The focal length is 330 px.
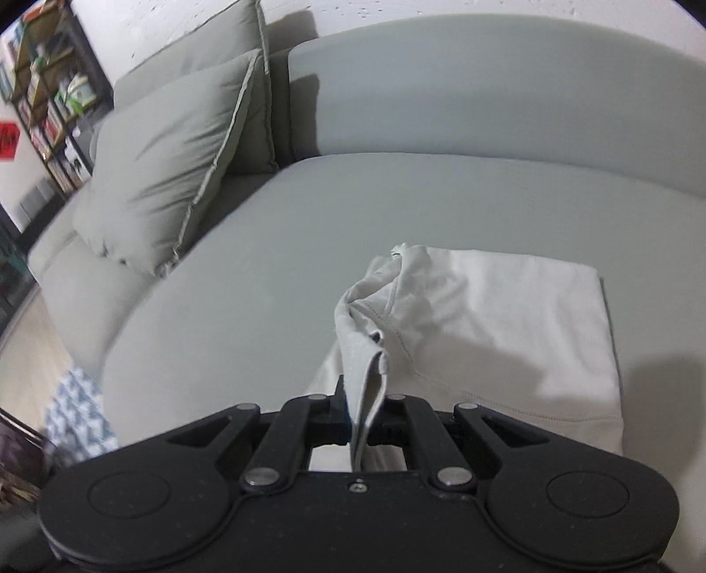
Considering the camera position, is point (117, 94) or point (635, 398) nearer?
point (635, 398)

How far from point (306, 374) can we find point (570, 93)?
53.1 cm

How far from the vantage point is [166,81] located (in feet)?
2.017

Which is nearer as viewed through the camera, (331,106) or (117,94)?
(331,106)

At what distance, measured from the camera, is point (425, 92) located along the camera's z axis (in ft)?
1.534

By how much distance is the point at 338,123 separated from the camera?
1.890 ft

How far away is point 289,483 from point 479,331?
0.728 ft

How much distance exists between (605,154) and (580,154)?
4.2 centimetres

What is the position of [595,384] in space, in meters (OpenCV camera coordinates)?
(0.170, 0.058, 0.191)

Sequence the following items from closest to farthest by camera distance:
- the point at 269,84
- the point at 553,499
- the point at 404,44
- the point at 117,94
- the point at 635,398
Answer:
the point at 553,499, the point at 635,398, the point at 404,44, the point at 269,84, the point at 117,94

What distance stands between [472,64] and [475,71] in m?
0.014

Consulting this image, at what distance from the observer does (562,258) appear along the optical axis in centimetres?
28.5

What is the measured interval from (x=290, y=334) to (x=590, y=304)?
0.902 ft

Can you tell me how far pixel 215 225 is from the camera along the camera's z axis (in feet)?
1.739

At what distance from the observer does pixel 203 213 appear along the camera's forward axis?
53.4 centimetres

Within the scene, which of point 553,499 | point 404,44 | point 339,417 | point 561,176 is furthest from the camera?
point 404,44

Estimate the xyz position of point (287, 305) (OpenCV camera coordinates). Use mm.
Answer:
(-75, 0, 325)

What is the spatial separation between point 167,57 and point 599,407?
1.104 meters

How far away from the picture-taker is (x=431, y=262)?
304mm

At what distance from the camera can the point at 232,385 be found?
26.8 centimetres

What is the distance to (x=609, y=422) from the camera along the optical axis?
0.165 metres

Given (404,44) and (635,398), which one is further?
(404,44)

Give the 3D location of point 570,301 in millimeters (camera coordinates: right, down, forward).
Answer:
(185, -3, 251)
